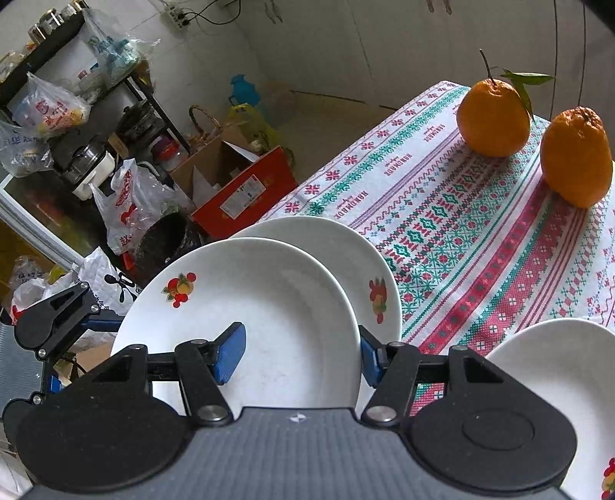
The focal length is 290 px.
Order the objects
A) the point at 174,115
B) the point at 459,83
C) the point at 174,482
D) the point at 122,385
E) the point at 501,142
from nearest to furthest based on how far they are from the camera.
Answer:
the point at 174,482 < the point at 122,385 < the point at 501,142 < the point at 459,83 < the point at 174,115

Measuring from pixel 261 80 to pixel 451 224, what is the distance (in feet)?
5.532

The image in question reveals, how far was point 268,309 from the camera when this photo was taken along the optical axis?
0.561 ft

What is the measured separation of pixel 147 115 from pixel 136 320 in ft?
4.397

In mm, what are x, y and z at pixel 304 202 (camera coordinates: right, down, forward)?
(6, -62, 284)

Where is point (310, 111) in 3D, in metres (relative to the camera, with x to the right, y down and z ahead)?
(0.065, -0.840, 1.415)

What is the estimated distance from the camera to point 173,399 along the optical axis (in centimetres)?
16.1

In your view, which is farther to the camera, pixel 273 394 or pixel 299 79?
pixel 299 79

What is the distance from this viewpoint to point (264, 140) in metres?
1.122

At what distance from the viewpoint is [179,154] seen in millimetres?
1224

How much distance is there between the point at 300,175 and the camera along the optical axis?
1164mm

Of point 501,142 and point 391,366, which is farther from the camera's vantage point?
point 501,142

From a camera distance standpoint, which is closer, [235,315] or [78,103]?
[235,315]

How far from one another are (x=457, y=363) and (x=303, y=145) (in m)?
1.314

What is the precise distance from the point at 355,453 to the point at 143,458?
4.0 cm

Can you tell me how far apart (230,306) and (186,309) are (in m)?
0.035

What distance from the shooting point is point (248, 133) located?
1.109 m

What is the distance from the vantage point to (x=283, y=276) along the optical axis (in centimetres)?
16.6

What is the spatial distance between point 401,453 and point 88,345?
0.897 meters

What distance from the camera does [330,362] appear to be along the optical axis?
5.43 inches

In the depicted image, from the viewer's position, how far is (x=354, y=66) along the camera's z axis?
39.44 inches

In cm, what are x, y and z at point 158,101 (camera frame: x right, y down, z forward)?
(-75.0, -87.6, 122.5)

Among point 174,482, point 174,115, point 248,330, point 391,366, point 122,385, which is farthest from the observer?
point 174,115
